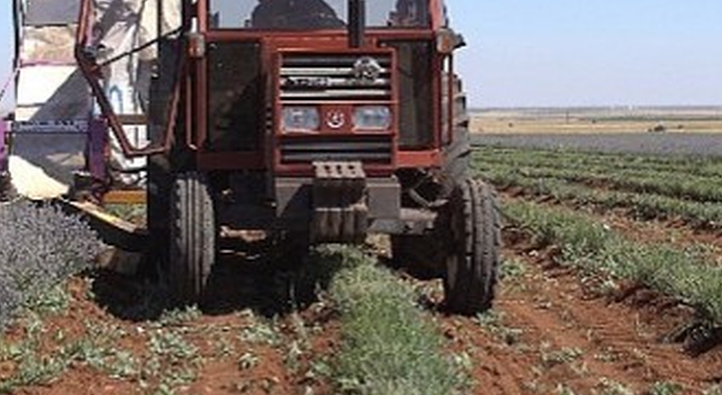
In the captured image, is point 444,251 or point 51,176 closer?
point 444,251

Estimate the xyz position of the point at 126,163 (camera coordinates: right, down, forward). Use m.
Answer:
(-2.49, -0.36, 12.95)

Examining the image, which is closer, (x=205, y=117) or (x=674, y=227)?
(x=205, y=117)

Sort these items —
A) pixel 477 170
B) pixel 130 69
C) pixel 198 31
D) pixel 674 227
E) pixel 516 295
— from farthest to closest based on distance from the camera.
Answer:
pixel 477 170
pixel 674 227
pixel 130 69
pixel 516 295
pixel 198 31

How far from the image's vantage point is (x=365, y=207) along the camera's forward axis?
8.61 m

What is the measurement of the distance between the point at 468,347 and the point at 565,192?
49.2 feet

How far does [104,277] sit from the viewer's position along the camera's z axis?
10597 millimetres

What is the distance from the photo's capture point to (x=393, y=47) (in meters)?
9.11

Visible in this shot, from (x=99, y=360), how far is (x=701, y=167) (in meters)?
26.4

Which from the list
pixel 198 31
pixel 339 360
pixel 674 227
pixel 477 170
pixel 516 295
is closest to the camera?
pixel 339 360

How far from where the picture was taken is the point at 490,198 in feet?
29.8

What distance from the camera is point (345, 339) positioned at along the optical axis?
746 centimetres

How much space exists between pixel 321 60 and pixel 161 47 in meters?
1.87

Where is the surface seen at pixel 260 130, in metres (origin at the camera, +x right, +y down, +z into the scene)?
(-0.75, -0.50, 9.11)

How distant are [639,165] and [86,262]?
83.2 ft

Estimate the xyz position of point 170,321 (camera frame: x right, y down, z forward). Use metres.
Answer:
(-1.36, 0.88, 8.75)

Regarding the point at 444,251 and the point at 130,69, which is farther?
the point at 130,69

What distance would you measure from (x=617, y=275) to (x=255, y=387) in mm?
5306

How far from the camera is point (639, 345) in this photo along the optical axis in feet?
28.4

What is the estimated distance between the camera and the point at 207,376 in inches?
284

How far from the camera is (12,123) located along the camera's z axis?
1288cm

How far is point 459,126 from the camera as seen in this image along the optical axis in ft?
31.5

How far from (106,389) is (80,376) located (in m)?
0.30
